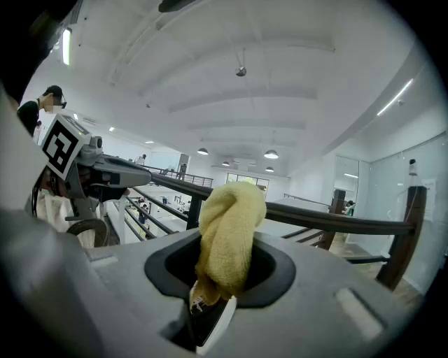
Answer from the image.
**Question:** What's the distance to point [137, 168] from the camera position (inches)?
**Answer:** About 6.7 inches.

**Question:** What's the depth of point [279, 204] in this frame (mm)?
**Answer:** About 427 millimeters.

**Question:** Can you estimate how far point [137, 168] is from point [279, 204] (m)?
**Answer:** About 0.505 meters.

